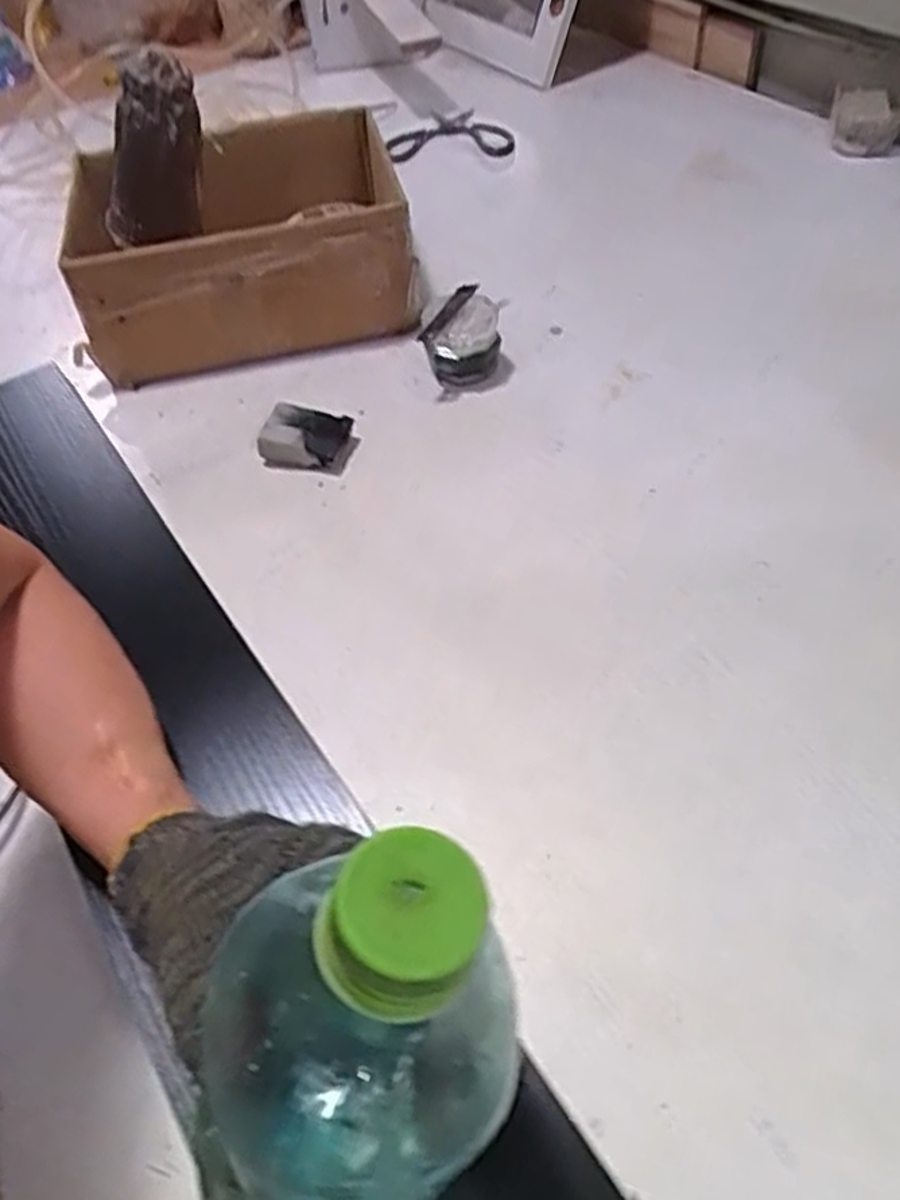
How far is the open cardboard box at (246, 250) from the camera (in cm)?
94.3
